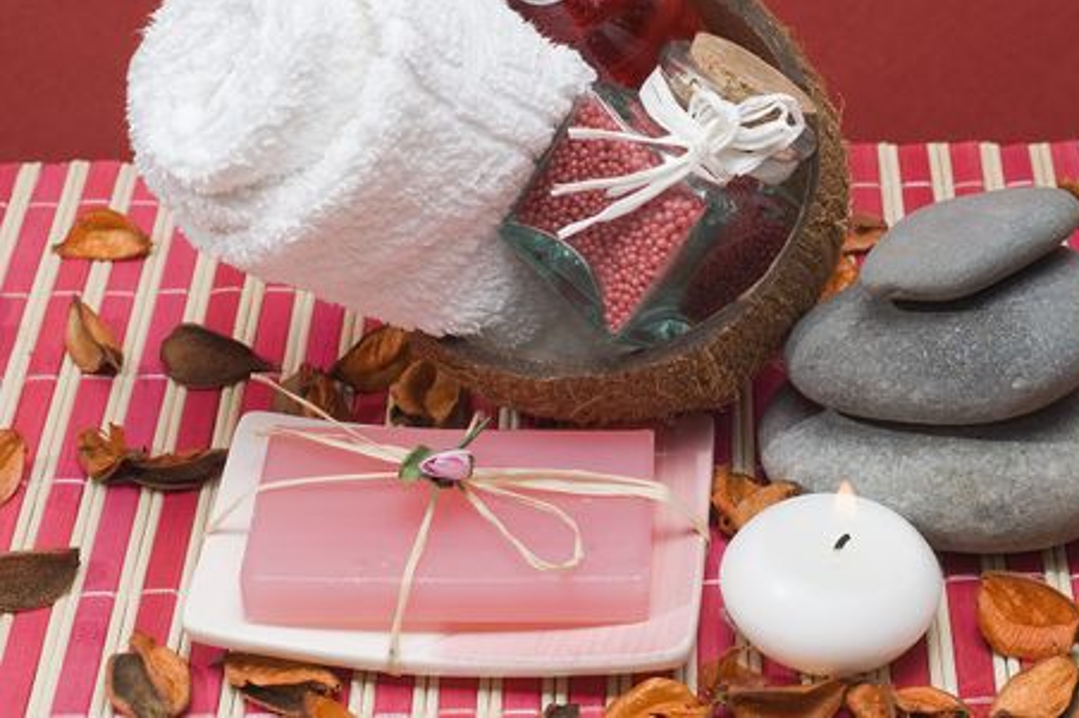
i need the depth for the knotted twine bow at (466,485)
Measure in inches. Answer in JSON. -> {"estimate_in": 28.5}
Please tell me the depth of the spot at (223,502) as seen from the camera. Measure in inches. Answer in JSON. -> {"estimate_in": 29.3}
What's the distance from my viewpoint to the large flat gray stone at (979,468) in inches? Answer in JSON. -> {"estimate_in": 28.1}
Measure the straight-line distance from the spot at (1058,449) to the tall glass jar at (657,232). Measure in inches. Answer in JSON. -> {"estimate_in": 4.0}
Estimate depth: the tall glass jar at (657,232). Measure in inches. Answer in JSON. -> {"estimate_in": 27.9}
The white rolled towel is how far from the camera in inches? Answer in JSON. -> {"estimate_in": 26.8}
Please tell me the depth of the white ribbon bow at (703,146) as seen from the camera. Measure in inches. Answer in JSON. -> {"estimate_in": 27.9}
